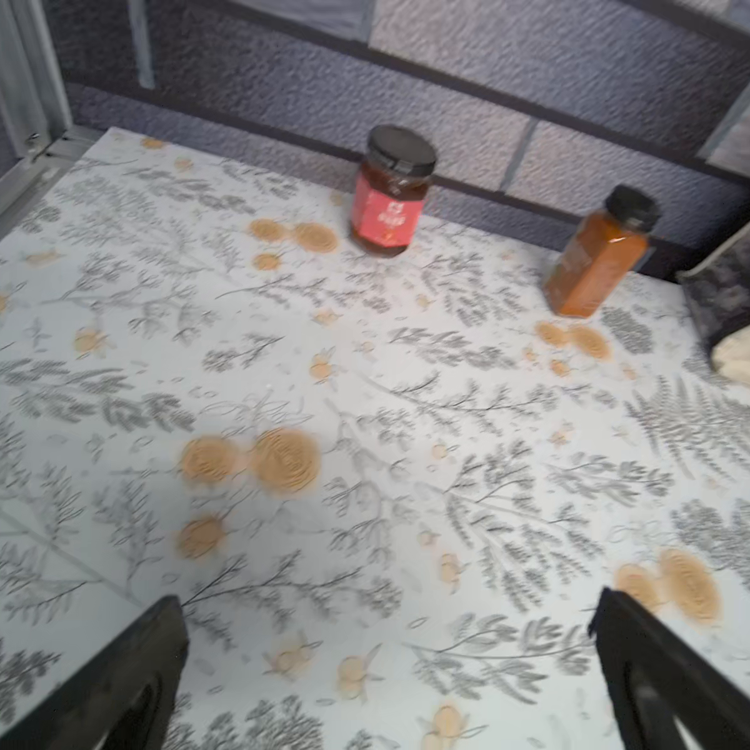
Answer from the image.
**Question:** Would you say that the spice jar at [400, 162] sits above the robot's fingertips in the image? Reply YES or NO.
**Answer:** YES.

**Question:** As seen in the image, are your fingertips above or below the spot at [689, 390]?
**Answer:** Below.

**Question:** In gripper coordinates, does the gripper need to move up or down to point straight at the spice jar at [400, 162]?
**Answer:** Up.

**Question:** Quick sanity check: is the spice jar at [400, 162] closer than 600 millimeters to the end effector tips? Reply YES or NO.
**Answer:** YES.

